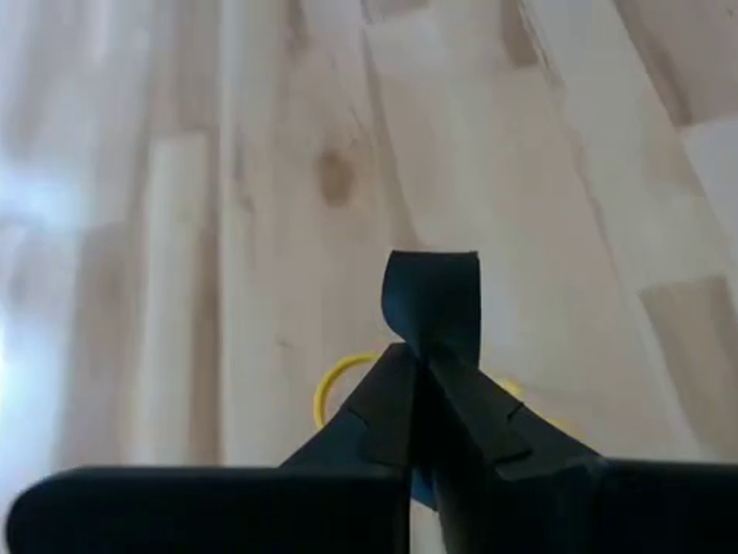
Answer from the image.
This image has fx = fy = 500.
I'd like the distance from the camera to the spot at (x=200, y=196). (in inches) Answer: about 10.7 inches
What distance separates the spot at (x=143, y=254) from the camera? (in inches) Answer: about 10.5 inches
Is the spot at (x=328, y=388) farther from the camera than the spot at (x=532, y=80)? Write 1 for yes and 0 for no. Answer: 0
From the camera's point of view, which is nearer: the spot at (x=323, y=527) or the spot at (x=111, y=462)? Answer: the spot at (x=323, y=527)
